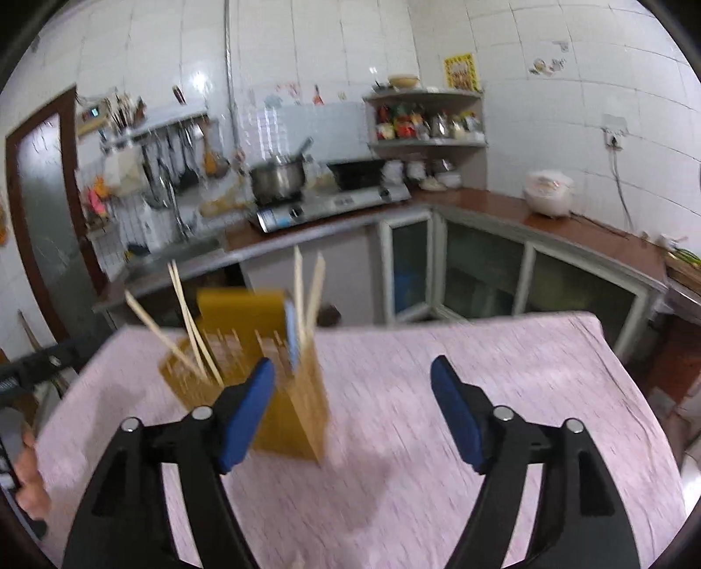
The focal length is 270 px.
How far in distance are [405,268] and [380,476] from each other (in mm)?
1155

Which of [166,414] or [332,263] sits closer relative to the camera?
[166,414]

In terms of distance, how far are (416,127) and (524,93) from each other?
28.18 inches

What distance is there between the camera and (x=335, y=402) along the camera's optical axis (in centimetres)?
32.4

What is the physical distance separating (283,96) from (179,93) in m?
0.588

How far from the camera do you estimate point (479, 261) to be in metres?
1.145

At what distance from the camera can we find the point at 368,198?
1131 millimetres

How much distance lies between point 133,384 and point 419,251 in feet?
4.184

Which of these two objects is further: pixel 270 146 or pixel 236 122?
pixel 270 146

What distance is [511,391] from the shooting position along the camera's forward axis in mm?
291

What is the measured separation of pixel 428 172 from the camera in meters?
1.668

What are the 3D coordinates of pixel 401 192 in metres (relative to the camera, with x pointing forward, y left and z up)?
(1.204, -0.239, 0.445)

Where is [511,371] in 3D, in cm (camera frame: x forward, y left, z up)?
(31.7, -22.6, -11.9)

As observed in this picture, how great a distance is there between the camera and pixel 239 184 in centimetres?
127.5

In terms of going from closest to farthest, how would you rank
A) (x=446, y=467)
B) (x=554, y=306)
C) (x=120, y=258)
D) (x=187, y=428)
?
(x=187, y=428), (x=446, y=467), (x=554, y=306), (x=120, y=258)

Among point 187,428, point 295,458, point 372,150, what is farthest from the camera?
point 372,150

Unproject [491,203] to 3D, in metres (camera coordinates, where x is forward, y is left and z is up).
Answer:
(1.194, -0.715, 0.427)

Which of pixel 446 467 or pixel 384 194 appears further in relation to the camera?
pixel 384 194

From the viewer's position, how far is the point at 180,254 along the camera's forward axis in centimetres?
96.4

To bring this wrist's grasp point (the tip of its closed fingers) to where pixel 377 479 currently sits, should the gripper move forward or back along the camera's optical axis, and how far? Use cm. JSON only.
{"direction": "forward", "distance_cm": 9.6}

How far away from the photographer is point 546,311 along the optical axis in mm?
875

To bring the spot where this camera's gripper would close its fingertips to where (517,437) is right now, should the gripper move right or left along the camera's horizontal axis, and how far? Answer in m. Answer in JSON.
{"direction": "right", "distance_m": 0.048}

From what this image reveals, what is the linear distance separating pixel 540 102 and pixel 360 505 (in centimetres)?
173.5

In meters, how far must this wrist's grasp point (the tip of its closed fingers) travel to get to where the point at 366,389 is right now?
0.229

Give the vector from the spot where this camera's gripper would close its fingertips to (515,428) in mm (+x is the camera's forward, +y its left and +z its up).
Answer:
(-66, -49, -7)

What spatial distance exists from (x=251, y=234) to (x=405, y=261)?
724 millimetres

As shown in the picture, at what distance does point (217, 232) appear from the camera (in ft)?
3.912
